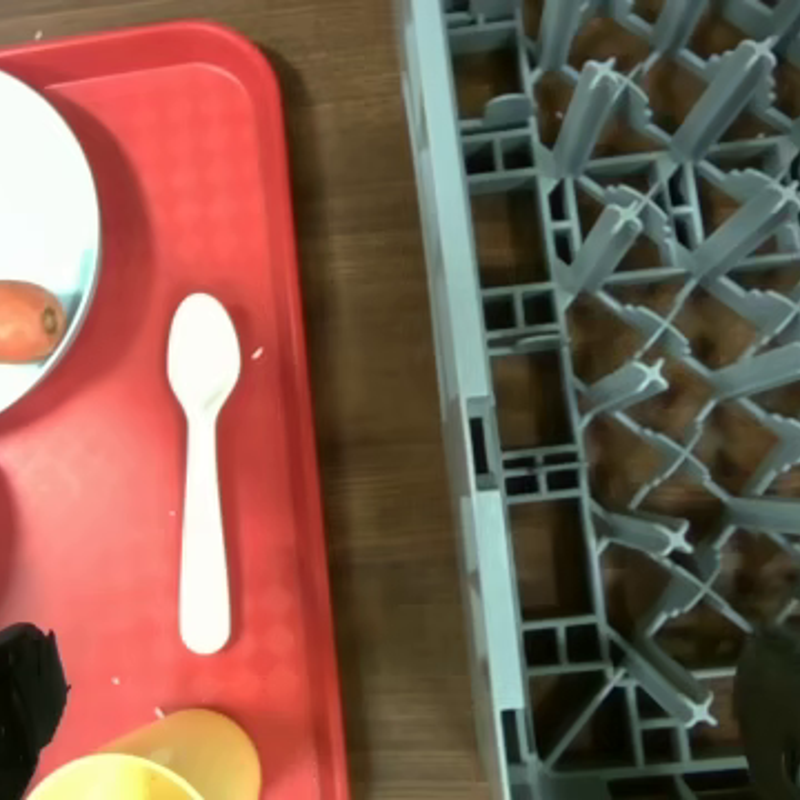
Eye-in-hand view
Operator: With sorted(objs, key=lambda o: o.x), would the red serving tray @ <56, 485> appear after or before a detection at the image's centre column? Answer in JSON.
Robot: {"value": "before"}
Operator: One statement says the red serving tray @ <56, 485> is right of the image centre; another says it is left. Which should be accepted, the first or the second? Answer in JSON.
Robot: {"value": "the second"}
